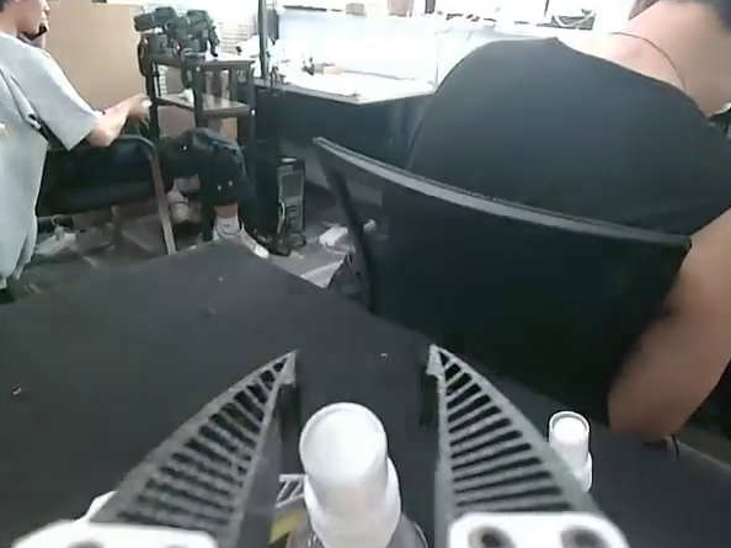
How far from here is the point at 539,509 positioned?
0.275ft

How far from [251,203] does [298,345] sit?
1868mm

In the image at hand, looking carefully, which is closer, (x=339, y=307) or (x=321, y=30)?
(x=339, y=307)

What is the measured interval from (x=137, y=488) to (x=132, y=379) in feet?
1.40

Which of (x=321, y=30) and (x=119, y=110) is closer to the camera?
(x=119, y=110)

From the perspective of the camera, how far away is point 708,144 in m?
0.56

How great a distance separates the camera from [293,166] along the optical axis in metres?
2.45

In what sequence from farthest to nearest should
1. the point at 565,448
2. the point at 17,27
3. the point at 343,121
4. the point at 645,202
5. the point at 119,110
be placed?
1. the point at 343,121
2. the point at 119,110
3. the point at 17,27
4. the point at 645,202
5. the point at 565,448

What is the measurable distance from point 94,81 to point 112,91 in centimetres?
8.3

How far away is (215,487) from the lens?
8.9 cm

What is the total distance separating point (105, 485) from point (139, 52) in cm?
225.4

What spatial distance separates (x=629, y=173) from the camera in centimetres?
55.7

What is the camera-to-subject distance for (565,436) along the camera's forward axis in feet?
0.89

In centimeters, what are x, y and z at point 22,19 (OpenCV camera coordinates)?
(-96.7, -71.9, 155.3)

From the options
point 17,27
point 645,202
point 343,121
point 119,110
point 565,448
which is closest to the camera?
point 565,448

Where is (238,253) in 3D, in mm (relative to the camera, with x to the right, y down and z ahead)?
(-157, -26, 686)

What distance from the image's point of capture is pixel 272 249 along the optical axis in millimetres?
2456

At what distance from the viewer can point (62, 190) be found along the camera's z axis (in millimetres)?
1916

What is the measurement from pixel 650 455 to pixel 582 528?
1.382ft

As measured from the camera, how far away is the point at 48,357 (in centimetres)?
49.3

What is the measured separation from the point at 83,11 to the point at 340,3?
1.14 m

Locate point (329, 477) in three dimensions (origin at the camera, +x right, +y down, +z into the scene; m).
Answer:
(-0.009, 0.051, 0.139)
